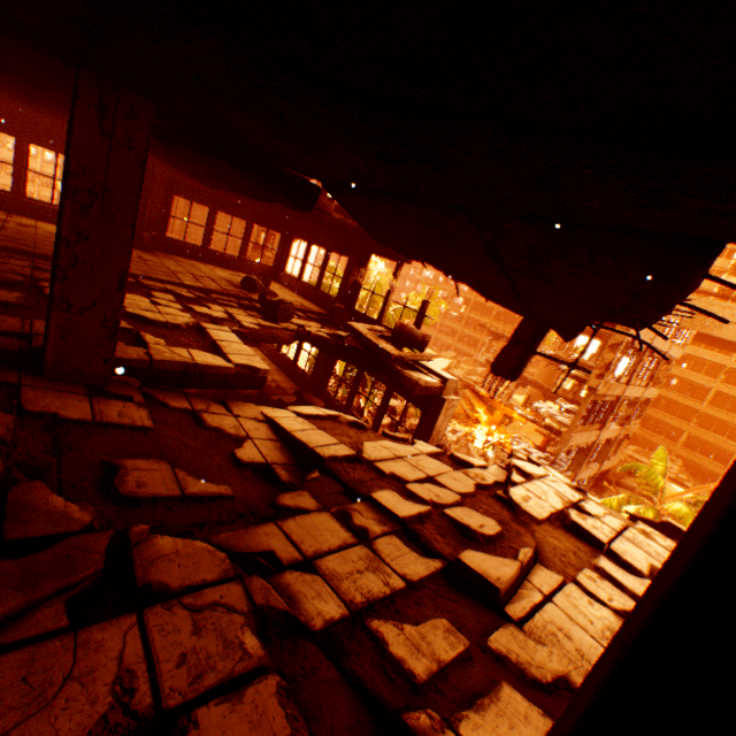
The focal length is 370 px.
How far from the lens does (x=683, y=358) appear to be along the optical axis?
50719mm

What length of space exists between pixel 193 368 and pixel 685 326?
1692 inches

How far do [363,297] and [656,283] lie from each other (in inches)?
668

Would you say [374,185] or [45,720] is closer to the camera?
[45,720]

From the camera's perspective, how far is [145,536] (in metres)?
2.35

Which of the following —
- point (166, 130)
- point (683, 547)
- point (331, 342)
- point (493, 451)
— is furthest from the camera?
point (493, 451)

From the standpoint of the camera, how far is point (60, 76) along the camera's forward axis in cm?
405

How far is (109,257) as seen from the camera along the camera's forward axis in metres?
3.73

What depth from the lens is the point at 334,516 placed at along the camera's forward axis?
342 cm

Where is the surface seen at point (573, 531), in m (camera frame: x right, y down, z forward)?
(2.48, 1.98, 4.44)

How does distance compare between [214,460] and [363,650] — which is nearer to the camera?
[363,650]

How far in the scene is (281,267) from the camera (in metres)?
15.5

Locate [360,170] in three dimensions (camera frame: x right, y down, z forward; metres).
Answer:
(-0.07, -1.90, 3.54)

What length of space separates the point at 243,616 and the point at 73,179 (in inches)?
153

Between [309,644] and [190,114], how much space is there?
4853mm

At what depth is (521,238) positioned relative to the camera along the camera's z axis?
10.8 feet

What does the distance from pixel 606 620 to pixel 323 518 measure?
8.14 ft

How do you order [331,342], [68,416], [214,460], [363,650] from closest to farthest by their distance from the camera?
[363,650]
[68,416]
[214,460]
[331,342]

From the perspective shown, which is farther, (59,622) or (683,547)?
(59,622)

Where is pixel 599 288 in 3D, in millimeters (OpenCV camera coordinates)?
(2056, -709, 3266)

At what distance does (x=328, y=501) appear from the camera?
12.4 ft

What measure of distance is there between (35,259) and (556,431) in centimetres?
2073

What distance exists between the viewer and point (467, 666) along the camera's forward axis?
7.32 ft
